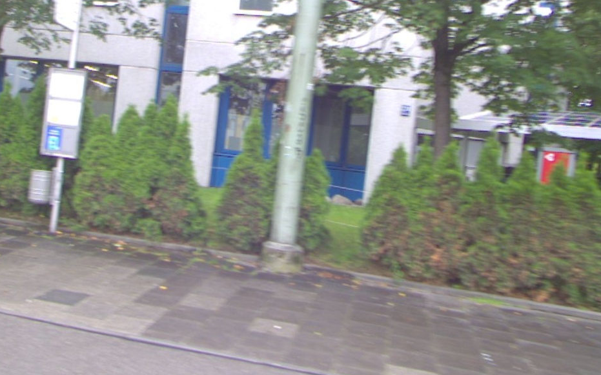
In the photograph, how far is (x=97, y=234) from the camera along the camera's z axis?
7.63 m

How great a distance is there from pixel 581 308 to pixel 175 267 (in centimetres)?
426

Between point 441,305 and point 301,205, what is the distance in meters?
1.82

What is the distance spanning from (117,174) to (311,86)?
2541 millimetres

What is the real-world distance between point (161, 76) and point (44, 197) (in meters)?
10.3

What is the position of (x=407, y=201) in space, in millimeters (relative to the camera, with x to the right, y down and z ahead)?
(1135, 148, 7042)

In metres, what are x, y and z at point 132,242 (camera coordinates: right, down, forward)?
(-2.04, 0.64, 7.55)

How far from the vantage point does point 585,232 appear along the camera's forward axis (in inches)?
269

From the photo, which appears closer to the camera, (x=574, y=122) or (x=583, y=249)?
(x=583, y=249)

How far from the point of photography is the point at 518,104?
963 centimetres

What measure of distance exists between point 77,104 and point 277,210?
2802 millimetres

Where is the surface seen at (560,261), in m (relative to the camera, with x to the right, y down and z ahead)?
(2.66, 0.74, 6.92)

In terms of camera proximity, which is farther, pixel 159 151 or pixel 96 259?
pixel 159 151

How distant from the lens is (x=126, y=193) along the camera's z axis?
7.47 m

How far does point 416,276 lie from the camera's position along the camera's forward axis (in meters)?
7.22

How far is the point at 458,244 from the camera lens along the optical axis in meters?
7.01

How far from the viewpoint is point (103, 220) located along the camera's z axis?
25.0 feet

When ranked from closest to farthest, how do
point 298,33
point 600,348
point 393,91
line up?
1. point 600,348
2. point 298,33
3. point 393,91

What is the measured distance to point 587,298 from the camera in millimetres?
7030

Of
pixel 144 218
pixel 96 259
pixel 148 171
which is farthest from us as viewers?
pixel 144 218

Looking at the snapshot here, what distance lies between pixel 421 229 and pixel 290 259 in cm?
144

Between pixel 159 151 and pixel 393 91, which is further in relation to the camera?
pixel 393 91

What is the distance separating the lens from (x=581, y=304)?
22.9 ft
